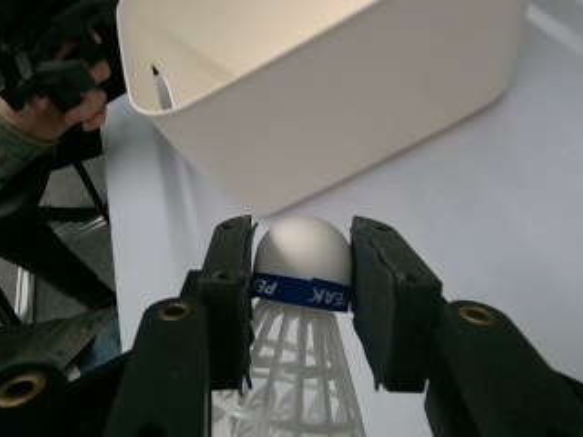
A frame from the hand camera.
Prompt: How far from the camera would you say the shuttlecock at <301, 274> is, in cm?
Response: 9.0 cm

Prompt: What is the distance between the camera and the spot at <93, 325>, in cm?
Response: 48.8 cm

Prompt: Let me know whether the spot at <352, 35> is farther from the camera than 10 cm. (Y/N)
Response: Y

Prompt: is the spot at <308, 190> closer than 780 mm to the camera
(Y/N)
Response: Y

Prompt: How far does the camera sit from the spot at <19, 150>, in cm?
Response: 36.9 cm

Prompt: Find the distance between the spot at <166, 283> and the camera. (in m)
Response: 0.347 m

